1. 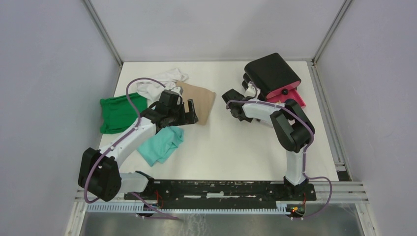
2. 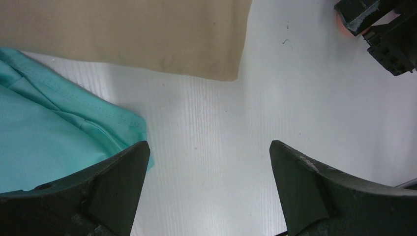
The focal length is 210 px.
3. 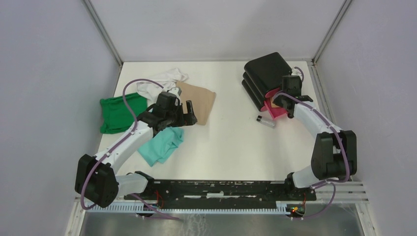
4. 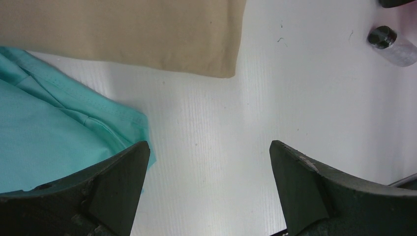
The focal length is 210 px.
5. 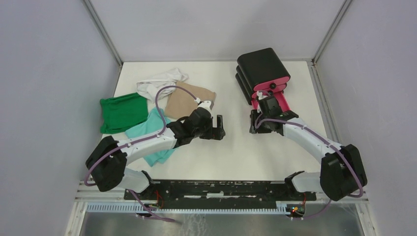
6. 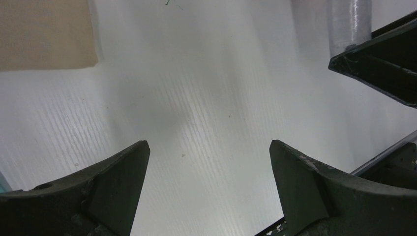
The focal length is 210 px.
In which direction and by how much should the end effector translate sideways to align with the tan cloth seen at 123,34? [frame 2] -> left by 79 mm
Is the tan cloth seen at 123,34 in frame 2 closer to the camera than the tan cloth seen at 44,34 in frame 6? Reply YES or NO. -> NO
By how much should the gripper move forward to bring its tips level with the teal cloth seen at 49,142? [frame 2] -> 23 mm
